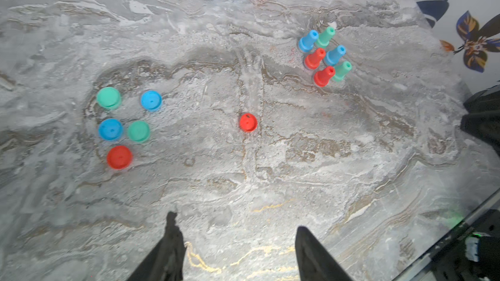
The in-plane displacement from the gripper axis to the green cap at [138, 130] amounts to 127 mm to the left and 30 mm down.
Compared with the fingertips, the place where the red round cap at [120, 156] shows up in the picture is higher.
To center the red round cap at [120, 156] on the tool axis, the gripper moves 141 mm to the left and 49 mm down.
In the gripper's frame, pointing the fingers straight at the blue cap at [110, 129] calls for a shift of 157 mm to the left and 26 mm down.
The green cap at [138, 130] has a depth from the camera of 251 mm.
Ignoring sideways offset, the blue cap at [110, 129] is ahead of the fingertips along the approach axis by 154 mm.
